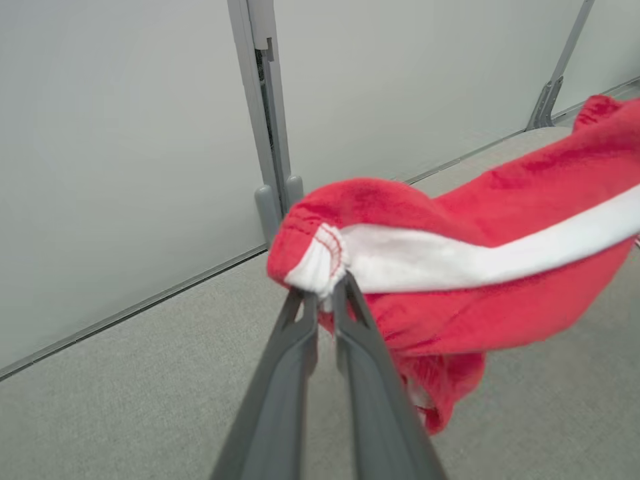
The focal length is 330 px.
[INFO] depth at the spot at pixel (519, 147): 22.2 in
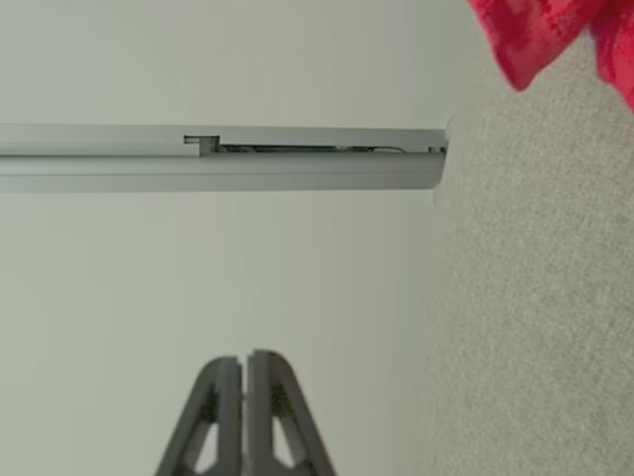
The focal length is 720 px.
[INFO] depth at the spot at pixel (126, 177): 28.3 in
